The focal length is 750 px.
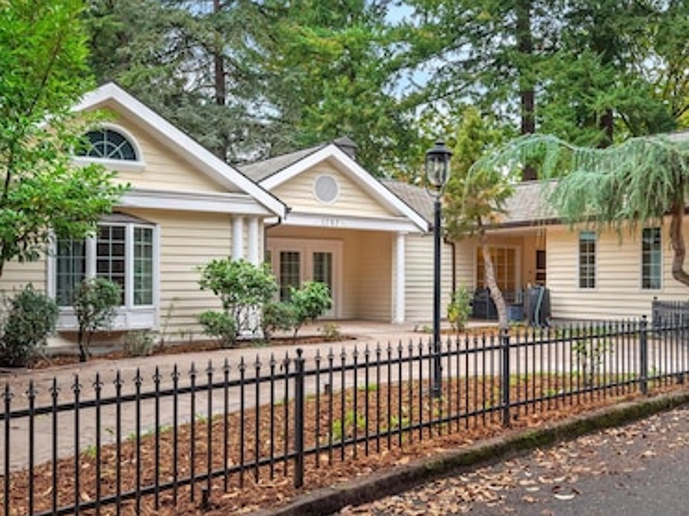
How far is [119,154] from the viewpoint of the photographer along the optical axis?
14027 mm

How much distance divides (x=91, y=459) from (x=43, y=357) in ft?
23.8

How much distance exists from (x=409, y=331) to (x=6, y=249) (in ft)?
29.5

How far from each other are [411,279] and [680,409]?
12676 mm

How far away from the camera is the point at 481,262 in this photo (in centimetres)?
2223

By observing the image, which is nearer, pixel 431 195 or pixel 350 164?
pixel 350 164

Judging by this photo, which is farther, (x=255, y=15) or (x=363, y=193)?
(x=255, y=15)

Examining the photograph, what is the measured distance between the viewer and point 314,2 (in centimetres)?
3098

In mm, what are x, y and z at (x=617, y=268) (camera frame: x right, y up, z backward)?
(6633, -255, -17570)

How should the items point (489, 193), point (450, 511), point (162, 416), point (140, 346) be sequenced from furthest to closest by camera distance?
point (489, 193) > point (140, 346) > point (162, 416) > point (450, 511)

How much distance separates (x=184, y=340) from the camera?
48.3 ft

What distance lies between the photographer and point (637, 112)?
25.2 meters

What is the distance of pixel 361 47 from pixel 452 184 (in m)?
14.2

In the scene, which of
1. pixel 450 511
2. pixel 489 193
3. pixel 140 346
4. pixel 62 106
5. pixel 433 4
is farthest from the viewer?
pixel 433 4

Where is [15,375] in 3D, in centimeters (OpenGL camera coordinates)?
(-465, -167, -1150)

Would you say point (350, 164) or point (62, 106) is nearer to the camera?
point (62, 106)

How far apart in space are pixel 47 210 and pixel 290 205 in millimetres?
7302

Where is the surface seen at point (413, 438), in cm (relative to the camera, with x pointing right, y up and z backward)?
(59, -153, -639)

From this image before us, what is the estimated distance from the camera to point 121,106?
1374 centimetres

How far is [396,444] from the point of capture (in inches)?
244

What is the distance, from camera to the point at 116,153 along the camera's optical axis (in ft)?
46.0

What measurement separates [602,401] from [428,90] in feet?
75.8

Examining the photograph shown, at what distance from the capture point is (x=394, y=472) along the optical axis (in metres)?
5.45
